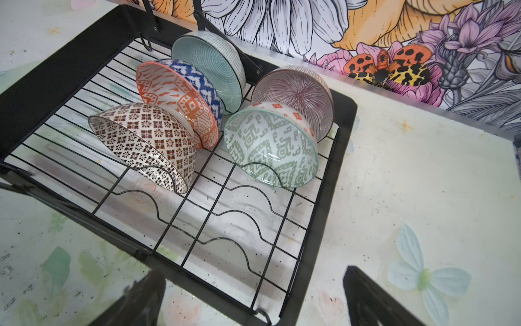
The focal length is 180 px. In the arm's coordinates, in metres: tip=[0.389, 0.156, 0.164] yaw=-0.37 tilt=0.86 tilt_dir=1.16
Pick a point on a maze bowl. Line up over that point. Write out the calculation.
Maze bowl: pixel (270, 147)
Going straight down, the gripper lands at: (247, 264)
Offset right in the image ≈ 0.032 m
Offset up in the image ≈ 0.145 m
Image right, in the arm's axes = (cos(yaw), sin(yaw)) = (cos(-0.37), sin(-0.37)) = (0.932, -0.362)
Image up, in the arm's axes = (-sin(yaw), cos(yaw)) = (0.362, 0.932)
Move = offset right * image right + offset up * image up = 0.032 * (0.932, -0.362) + 0.145 * (0.362, 0.932) = (0.082, 0.124) m
Target = tip + move = (0.389, 0.156) + (0.082, 0.124) = (0.471, 0.280) m
Distance to move = sqrt(0.082^2 + 0.124^2) = 0.149 m
Lined up before the move (within 0.02 m)? 0.149 >= 0.02, so no
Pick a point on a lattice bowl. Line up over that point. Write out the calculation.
Lattice bowl: pixel (146, 141)
Going straight down, the gripper lands at: (247, 264)
Offset right in the image ≈ -0.090 m
Offset up in the image ≈ 0.095 m
Image right, in the arm's axes = (cos(yaw), sin(yaw)) = (cos(-0.37), sin(-0.37)) = (0.932, -0.362)
Image up, in the arm's axes = (-sin(yaw), cos(yaw)) = (0.362, 0.932)
Move = offset right * image right + offset up * image up = -0.090 * (0.932, -0.362) + 0.095 * (0.362, 0.932) = (-0.049, 0.121) m
Target = tip + move = (0.389, 0.156) + (-0.049, 0.121) = (0.340, 0.277) m
Distance to move = sqrt((-0.049)^2 + 0.121^2) = 0.131 m
Lined up before the move (within 0.02 m)? 0.131 >= 0.02, so no
